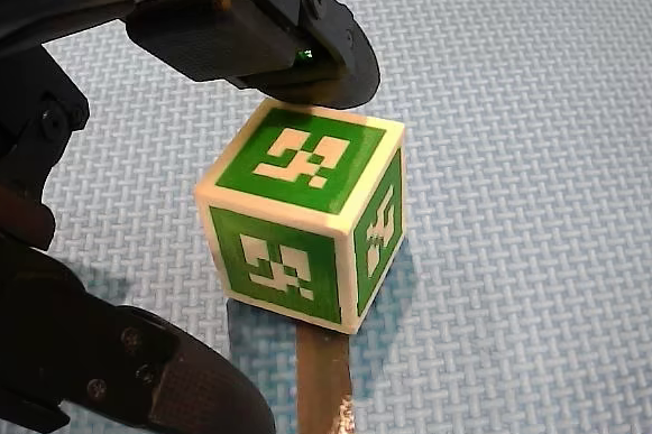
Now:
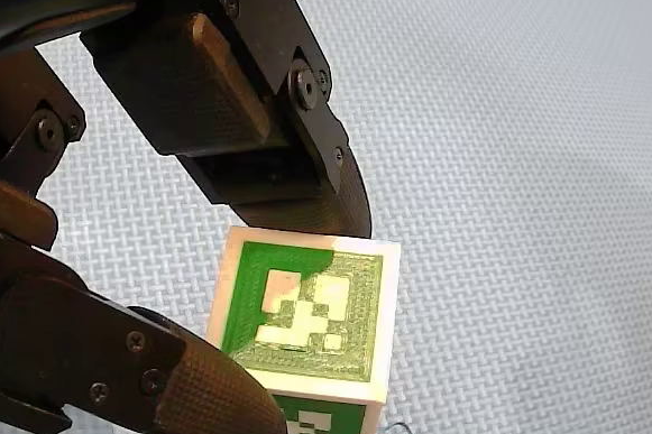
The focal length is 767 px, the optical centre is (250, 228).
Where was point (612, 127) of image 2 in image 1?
out of view
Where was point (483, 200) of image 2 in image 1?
out of view
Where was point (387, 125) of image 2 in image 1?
out of view
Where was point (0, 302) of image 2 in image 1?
on the gripper
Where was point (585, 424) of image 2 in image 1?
out of view
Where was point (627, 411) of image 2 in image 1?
out of view
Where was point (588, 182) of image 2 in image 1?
out of view
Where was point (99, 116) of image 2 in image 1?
[495, 26]
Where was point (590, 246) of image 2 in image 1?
out of view
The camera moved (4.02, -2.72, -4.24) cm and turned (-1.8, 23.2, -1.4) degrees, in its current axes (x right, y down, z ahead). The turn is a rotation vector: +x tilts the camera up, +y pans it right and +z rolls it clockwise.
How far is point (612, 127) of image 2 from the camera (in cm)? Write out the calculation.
In image 1: out of view, so can't triangulate
Estimated depth ≈ 31.6 cm
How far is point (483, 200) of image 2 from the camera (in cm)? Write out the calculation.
In image 1: out of view, so can't triangulate
Estimated depth ≈ 27.2 cm
